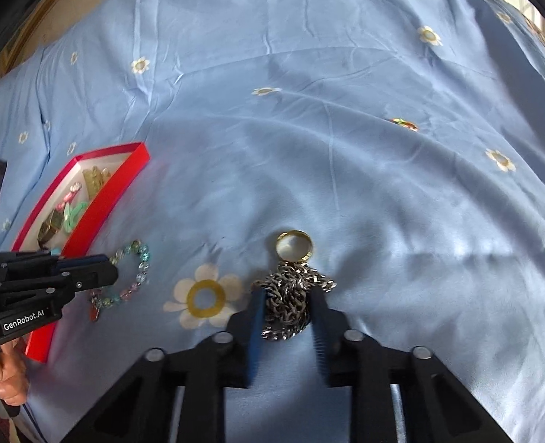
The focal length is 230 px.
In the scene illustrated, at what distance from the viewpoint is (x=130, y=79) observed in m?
0.375

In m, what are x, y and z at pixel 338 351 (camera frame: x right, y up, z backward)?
(0.022, -0.045, -0.067)

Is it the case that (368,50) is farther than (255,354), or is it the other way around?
(368,50)

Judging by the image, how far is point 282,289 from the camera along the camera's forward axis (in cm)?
11.3

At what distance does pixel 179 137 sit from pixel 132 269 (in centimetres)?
19.2

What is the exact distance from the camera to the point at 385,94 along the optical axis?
0.858 feet

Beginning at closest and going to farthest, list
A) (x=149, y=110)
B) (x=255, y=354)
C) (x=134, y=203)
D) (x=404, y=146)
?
(x=255, y=354)
(x=404, y=146)
(x=134, y=203)
(x=149, y=110)

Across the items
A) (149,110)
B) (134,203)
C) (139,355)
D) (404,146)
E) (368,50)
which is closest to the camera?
(139,355)

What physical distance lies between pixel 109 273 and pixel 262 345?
13.4 centimetres

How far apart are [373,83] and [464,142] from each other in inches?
6.57

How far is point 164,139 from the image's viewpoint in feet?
0.942

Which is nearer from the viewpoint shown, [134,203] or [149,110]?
[134,203]

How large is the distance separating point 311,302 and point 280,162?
0.127 metres

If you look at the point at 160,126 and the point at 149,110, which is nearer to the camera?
the point at 160,126

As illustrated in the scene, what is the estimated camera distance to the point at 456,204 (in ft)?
0.417

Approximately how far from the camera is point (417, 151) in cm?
16.2

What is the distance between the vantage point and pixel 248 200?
17.4cm

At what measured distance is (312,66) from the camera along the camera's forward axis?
0.317 meters

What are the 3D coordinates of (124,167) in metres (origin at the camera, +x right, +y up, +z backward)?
(-0.180, 0.068, -0.230)

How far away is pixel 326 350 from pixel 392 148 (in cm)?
17.4

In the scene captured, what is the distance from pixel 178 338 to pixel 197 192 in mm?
124

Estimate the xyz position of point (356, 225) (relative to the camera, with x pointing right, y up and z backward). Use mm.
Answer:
(54, -2, -140)

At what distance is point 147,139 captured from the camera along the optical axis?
12.34 inches
